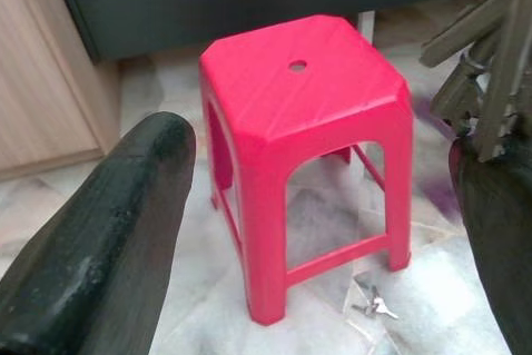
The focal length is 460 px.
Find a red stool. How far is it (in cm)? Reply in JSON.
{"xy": [301, 90], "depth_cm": 64.9}
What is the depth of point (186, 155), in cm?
9.5
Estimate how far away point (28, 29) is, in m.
0.84
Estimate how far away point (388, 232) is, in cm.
81.3
